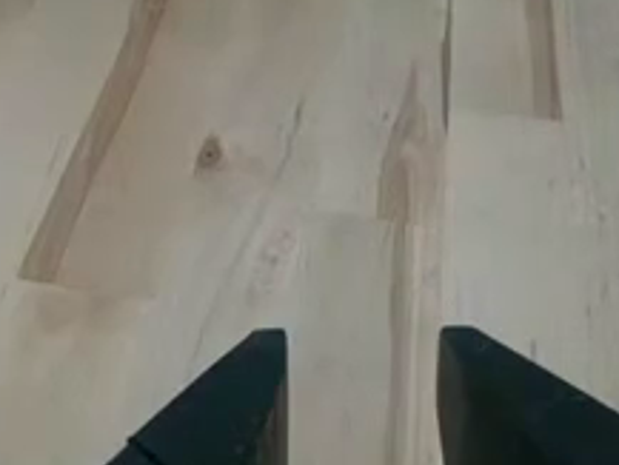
**what is distance of the spot at pixel (106, 343) to the camera
Write numbers in words.**
Twenty-seven centimetres

**what is distance of the spot at pixel (343, 249) to the camera
Write numbers in words.**
Thirty centimetres

**what is distance of the spot at pixel (335, 269) to the camera
Write numbers in words.**
Twenty-nine centimetres

